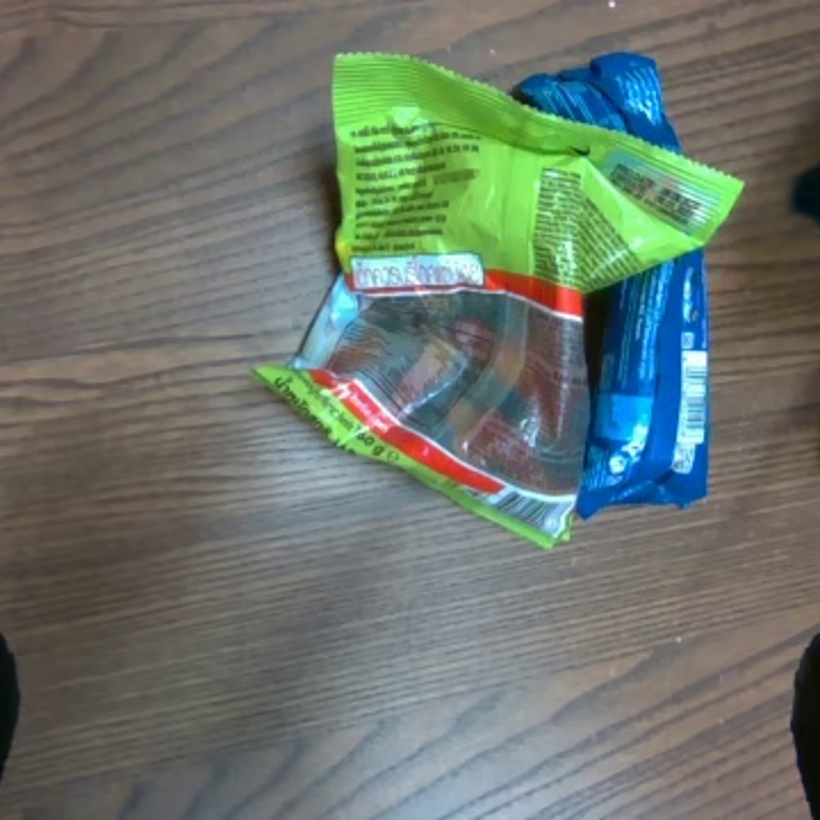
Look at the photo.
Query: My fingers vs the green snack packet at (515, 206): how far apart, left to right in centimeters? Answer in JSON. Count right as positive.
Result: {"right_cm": 4.0}
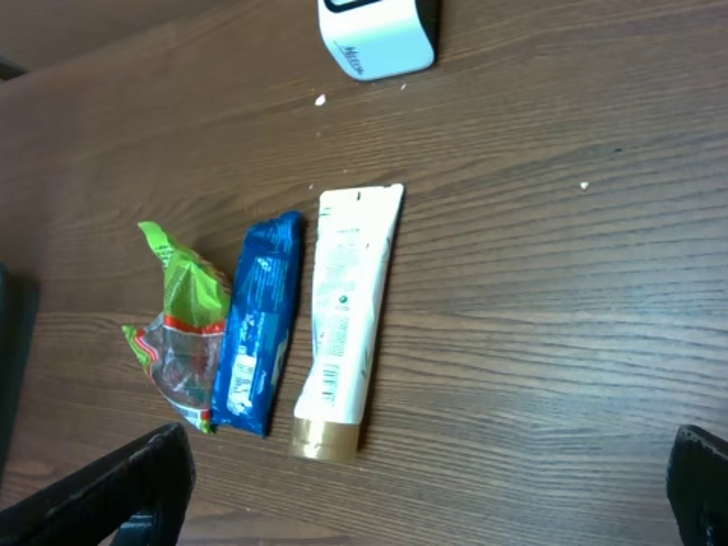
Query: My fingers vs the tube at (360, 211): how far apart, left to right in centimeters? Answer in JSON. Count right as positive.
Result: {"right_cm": -5.7}
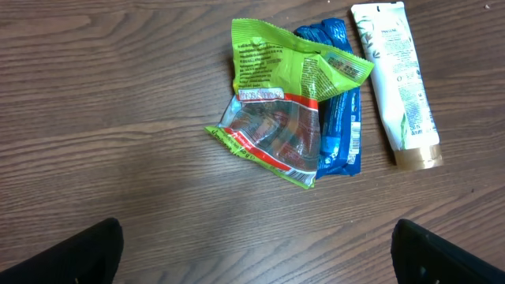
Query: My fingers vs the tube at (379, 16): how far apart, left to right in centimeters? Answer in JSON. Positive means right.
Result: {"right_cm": 15.7}
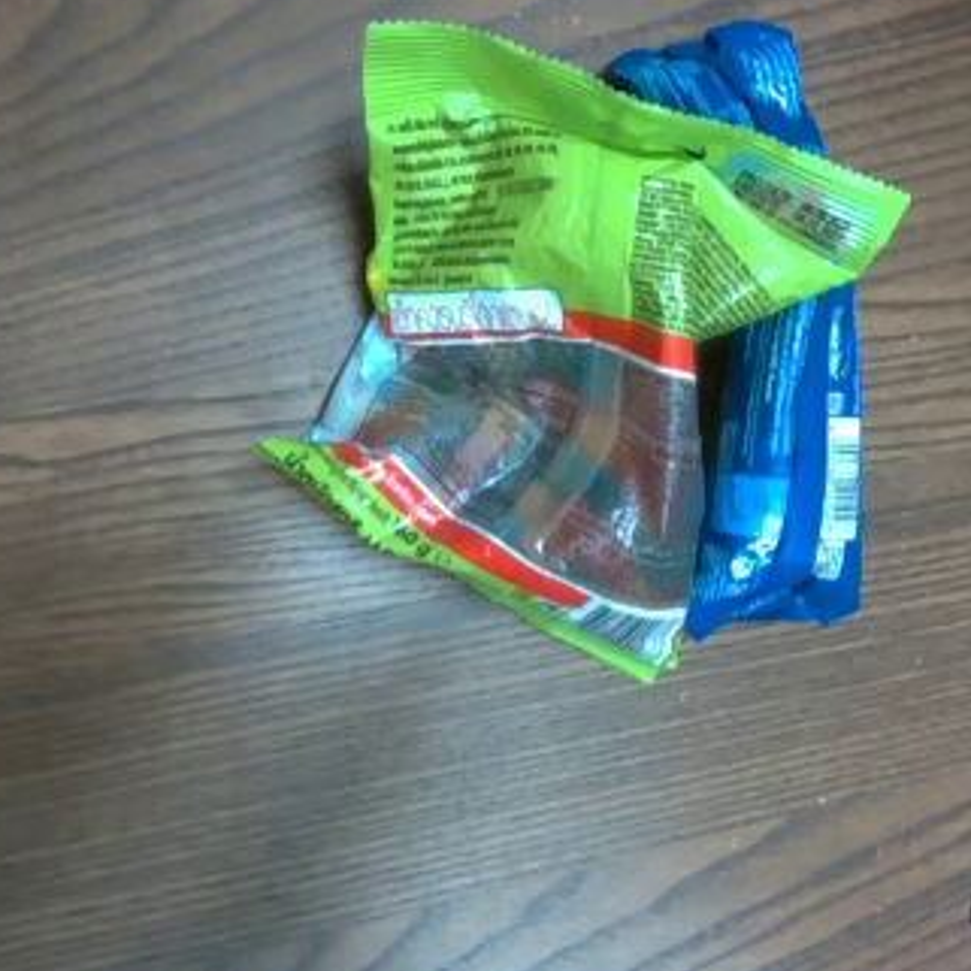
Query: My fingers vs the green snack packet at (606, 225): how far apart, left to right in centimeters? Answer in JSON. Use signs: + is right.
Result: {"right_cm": 4.0}
